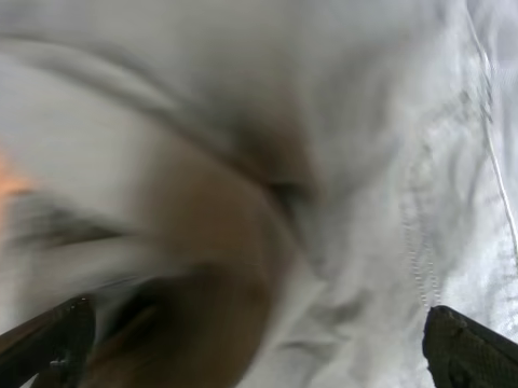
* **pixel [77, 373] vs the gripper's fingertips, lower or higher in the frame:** Lower
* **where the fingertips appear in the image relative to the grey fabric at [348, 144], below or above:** Below
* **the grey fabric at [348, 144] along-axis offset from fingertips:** 8 centimetres
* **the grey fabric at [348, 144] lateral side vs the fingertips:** Right
